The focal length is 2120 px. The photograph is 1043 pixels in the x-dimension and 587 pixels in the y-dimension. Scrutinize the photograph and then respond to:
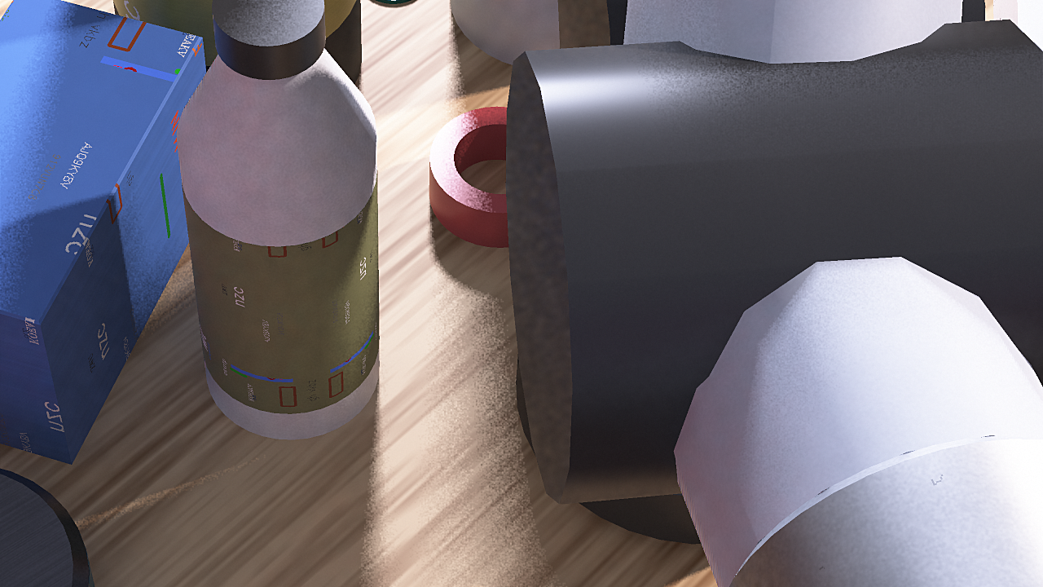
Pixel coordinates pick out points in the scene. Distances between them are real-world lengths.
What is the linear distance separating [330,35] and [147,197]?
0.10 metres

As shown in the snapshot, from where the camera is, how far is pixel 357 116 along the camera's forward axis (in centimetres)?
59.9

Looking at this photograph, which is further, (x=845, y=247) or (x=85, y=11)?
(x=85, y=11)

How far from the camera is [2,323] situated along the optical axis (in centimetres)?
62.0

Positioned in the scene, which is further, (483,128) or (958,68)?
(483,128)

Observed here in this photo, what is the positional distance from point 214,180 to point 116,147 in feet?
0.25

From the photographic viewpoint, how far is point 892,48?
397 mm

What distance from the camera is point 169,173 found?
690 millimetres

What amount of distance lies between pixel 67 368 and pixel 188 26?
134 millimetres

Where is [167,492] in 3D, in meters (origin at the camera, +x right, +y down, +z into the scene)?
(-0.112, 0.063, 0.671)

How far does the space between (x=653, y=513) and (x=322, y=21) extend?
0.620ft

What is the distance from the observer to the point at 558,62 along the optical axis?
394mm

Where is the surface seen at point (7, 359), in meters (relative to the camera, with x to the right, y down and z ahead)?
(-0.154, 0.020, 0.635)

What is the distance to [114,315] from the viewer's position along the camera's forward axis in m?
0.68

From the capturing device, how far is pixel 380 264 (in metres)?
0.73

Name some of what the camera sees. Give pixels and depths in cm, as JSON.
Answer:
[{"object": "bottle", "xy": [282, 222], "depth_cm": 59.7}]

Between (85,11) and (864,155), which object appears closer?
(864,155)

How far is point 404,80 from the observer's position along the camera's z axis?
78.2cm
